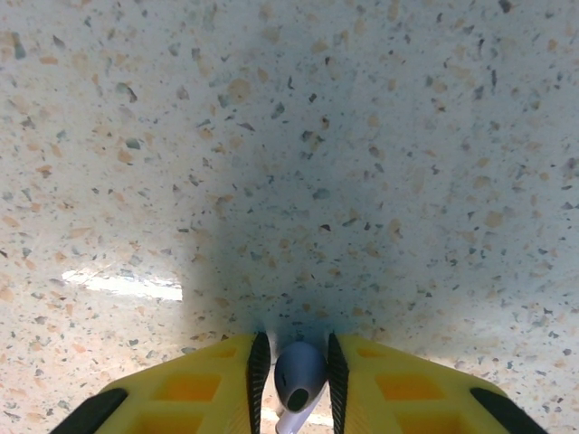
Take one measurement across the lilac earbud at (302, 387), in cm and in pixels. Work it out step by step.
True size ≈ 1.2 cm
Endpoints: (275, 387), (325, 387)
Size in pixels = 325 − 275 = 50 px
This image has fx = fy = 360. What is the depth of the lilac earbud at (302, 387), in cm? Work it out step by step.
Distance = focal length × true size ÷ size in pixels = 360 × 1.2 ÷ 50 = 8.6 cm
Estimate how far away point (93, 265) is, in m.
0.085
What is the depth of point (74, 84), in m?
0.072
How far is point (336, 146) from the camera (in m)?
0.078
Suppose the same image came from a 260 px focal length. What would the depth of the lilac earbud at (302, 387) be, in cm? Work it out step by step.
Distance = focal length × true size ÷ size in pixels = 260 × 1.2 ÷ 50 = 6.2 cm
